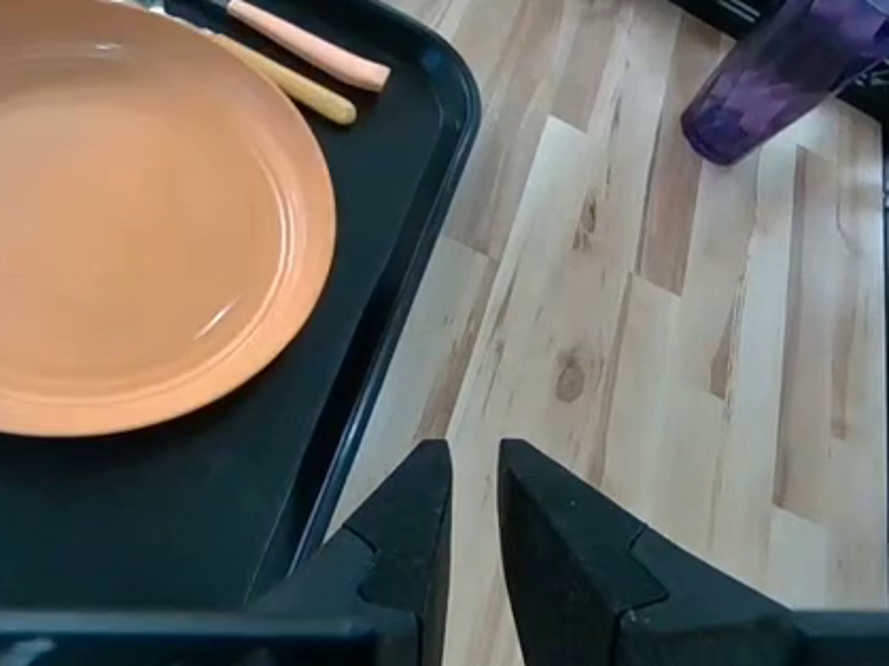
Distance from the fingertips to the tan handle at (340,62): 16 in.
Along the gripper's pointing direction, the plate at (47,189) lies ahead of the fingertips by 11 in.
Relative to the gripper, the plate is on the left.
